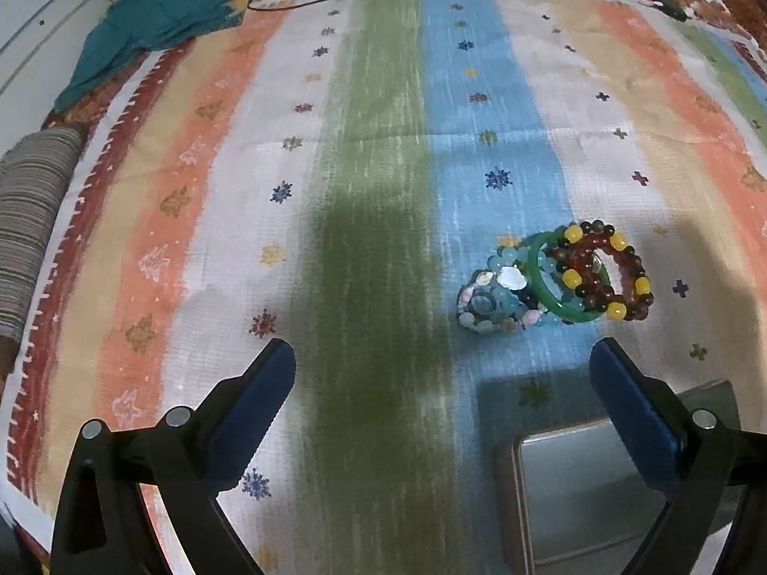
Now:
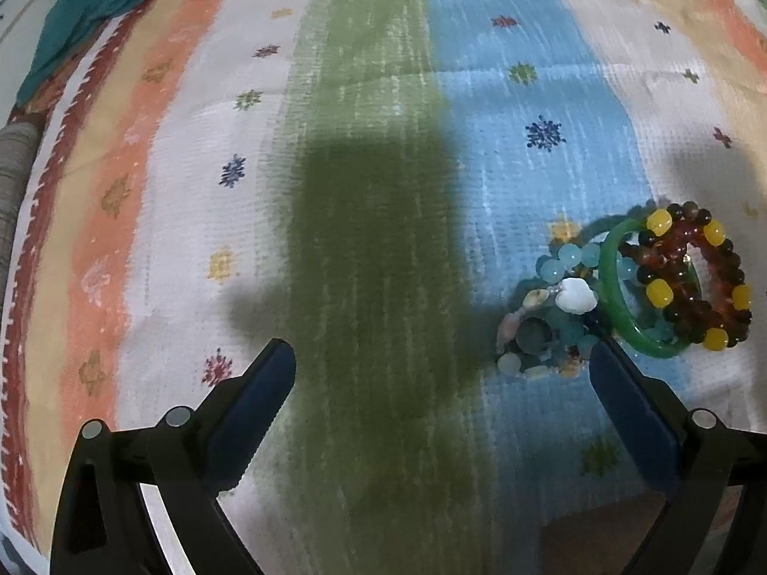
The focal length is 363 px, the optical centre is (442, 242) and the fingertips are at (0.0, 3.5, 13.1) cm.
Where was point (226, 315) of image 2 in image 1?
[273, 287]
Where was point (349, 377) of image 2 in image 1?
[361, 321]
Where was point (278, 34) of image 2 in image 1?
[311, 95]
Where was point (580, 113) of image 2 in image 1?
[524, 164]
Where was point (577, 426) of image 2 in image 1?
[515, 368]
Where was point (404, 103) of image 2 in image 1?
[404, 155]
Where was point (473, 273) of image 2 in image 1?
[445, 263]
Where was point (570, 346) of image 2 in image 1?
[510, 313]
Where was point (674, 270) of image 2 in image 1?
[583, 264]
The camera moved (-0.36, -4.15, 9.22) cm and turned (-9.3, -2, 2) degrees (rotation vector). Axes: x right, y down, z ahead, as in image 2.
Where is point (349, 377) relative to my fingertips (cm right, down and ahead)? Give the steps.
Same point in image 1: (361, 321)
Lens distortion: small
Corrected for the turn = (361, 321) rotated by (9.3, 2, -2) degrees = (378, 263)
Shift in y = 263 - 377 = -114 px
Pixels from centre = 263 - 242 = 21 px
Depth = (focal length × move down - pixels from centre × move ahead) / shift = (363 × (-4.15) - 21 × 9.22) / (-114) = (-1506.45 - 193.62) / (-114) = -1700.07 / (-114) = 14.9 cm
Right of the camera ≈ -4.2 cm
Down from the camera ≈ 6.0 cm
From the fingertips = (right, down, depth) - fingertips = (-4.2, 6.0, 14.9) - (0.0, 3.5, 13.1) = (-4.2, 2.5, 1.8) cm
Between the fingers? no
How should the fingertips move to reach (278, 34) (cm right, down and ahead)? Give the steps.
Same point in image 1: (311, 95)
Lens distortion: too large to triangulate
Estimated depth ≈ 24.0 cm
Right of the camera ≈ -13.5 cm
Down from the camera ≈ -17.1 cm
From the fingertips = (right, down, depth) - fingertips = (-13.5, -17.1, 24.0) - (0.0, 3.5, 13.1) = (-13.5, -20.6, 10.9) cm
Between the fingers? no
